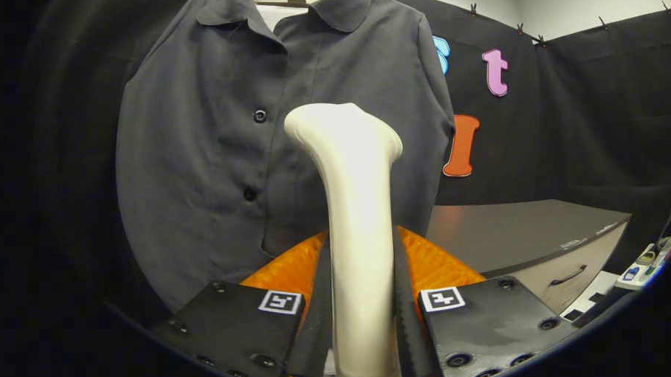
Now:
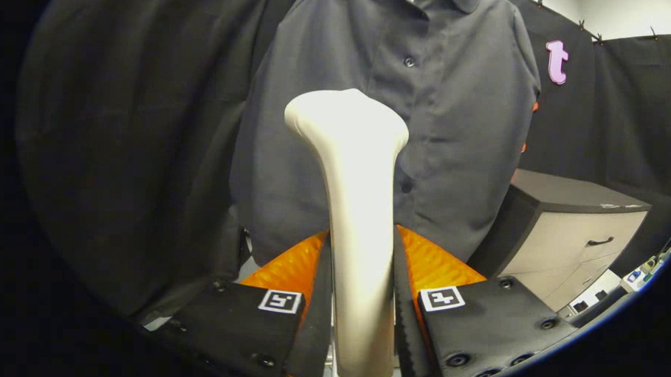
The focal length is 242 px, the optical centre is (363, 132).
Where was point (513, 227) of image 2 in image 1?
hidden
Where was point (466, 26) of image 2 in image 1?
[342, 52]
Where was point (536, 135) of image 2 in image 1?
[480, 154]
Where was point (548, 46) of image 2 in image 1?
[484, 56]
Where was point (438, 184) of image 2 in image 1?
hidden
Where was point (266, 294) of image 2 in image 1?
on the gripper
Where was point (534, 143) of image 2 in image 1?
[479, 162]
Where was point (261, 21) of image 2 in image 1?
hidden
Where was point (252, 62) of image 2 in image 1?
hidden
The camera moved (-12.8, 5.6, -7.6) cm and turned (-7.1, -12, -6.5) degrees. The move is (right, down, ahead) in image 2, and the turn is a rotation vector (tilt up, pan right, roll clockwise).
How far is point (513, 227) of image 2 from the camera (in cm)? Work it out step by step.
Same point in image 1: hidden, so can't triangulate
Estimated depth ≈ 31.2 cm
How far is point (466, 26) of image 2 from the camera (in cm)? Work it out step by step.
Same point in image 1: (342, 52)
Lens distortion: too large to triangulate
Estimated depth ≈ 35.4 cm
